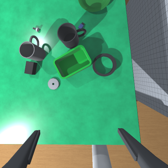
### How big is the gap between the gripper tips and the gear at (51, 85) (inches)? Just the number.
15.8

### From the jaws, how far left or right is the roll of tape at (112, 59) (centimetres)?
right: 16.9

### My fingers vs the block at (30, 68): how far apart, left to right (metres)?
left: 0.183

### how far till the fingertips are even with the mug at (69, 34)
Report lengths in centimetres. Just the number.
42.2

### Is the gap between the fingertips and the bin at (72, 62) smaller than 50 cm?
Yes

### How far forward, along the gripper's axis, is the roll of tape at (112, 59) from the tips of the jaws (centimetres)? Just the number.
34.8

